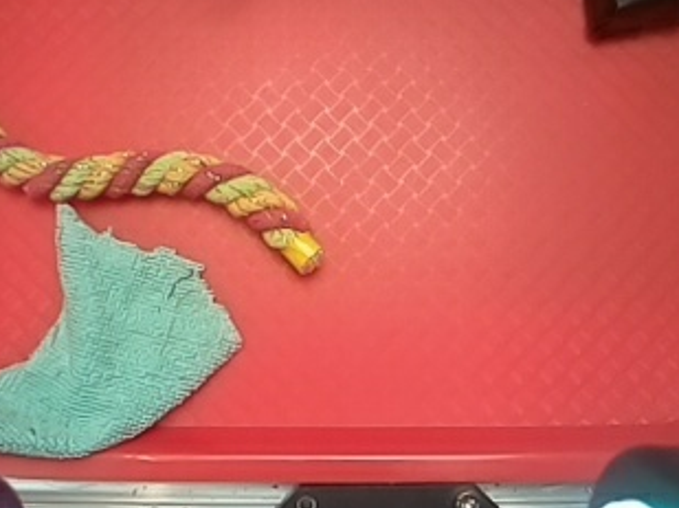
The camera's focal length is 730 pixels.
### How far from the camera would you say point column 594, row 185 is? [m]
0.304 m

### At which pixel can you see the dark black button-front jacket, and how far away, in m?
not in view

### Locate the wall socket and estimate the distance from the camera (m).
not in the image

### Point to the cloth, then give the depth in m.
column 86, row 357, 0.275 m

